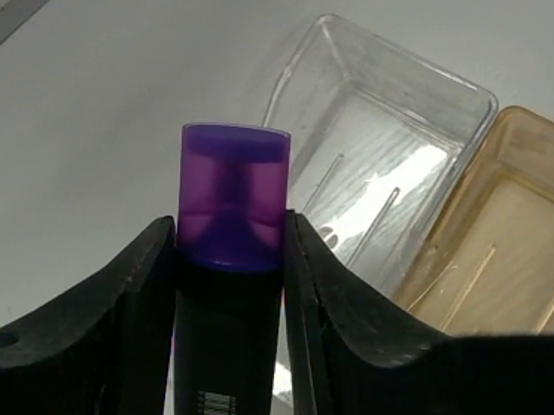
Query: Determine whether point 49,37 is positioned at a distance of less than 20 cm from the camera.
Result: no
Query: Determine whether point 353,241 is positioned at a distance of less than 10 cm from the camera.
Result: no
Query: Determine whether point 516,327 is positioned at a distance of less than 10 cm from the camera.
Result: no
